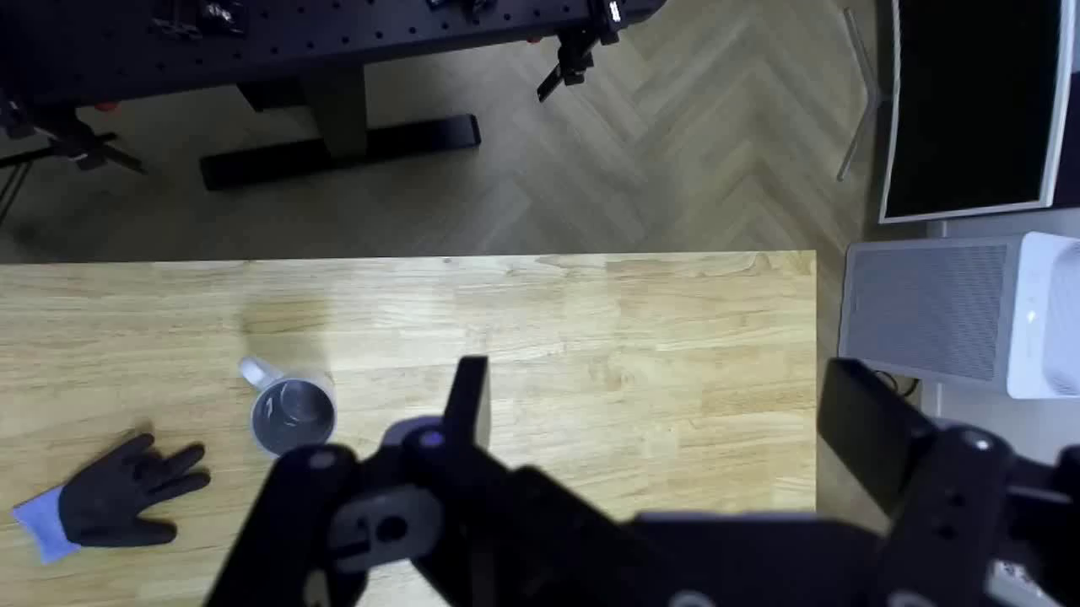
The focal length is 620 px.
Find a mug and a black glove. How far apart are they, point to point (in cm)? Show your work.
Mug: at (293, 416), depth ≈ 72.9 cm
Black glove: at (127, 497), depth ≈ 68.8 cm
Offset in the image plane ≈ 18.7 cm
Depth offset = 72.9 - 68.8 = 4.1 cm
Distance = √(offset in the image plane² + depth offset²) = √(18.7² + 4.1²) = 19.1 cm
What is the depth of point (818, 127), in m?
1.747
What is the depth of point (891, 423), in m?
0.129
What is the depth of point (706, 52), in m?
1.626
